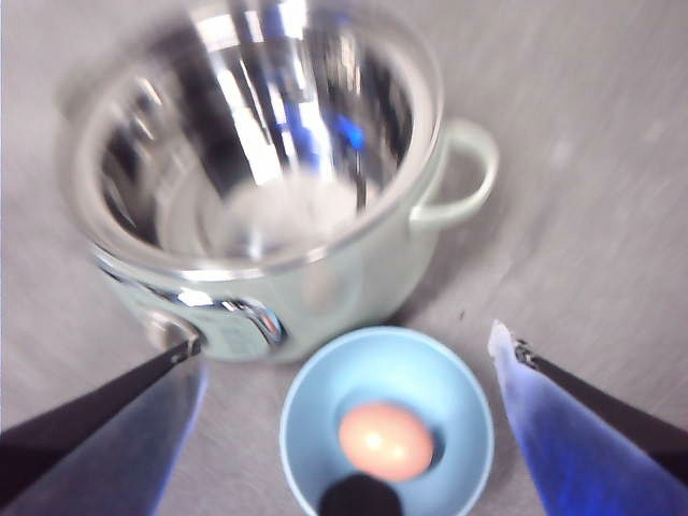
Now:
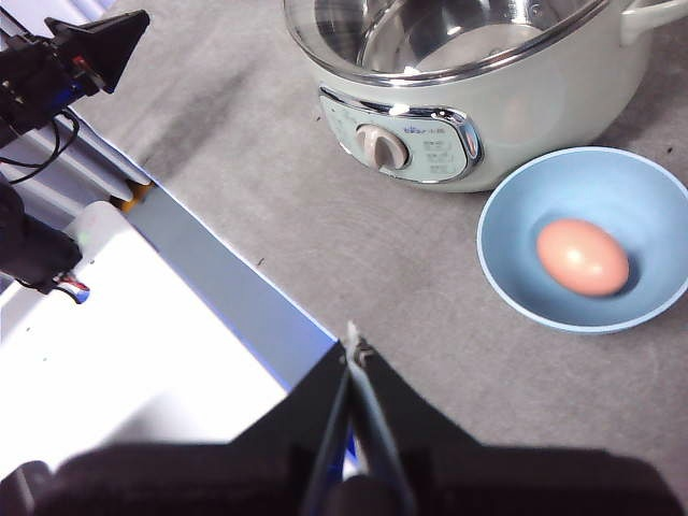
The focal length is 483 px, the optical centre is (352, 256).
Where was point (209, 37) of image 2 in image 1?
out of view
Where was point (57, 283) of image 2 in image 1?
out of view
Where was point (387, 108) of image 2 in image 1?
[176, 294]
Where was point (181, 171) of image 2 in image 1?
out of view
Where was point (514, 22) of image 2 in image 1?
[321, 179]
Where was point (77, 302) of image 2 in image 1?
out of view
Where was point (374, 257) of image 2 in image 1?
hidden
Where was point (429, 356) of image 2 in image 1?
out of view
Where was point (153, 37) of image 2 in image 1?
out of view
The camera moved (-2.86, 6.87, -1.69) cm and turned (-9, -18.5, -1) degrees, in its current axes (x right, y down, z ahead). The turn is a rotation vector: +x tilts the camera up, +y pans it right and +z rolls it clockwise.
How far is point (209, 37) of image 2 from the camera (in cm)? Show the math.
Match in image 1: out of view, so can't triangulate
Estimated depth ≈ 61.1 cm
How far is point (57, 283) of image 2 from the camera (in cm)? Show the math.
Match in image 1: out of view, so can't triangulate
Estimated depth ≈ 49.2 cm
